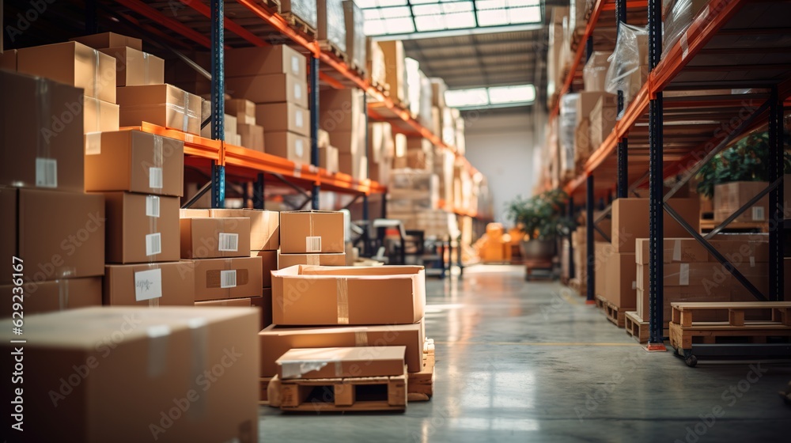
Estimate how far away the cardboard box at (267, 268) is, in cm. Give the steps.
Endpoints: (264, 250), (264, 288)
Physical size ≈ 33.0 cm
Apparent size = 288 - 250 = 38 px
Focal length ≈ 620 px
Depth = focal length · physical size / apparent size = 620 · 33.0 / 38 = 538.4 cm
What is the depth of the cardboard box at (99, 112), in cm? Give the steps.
Endpoints: (88, 96), (88, 133)
Physical size ≈ 27.7 cm
Apparent size = 133 - 96 = 37 px
Depth = focal length · physical size / apparent size = 620 · 27.7 / 37 = 464.2 cm
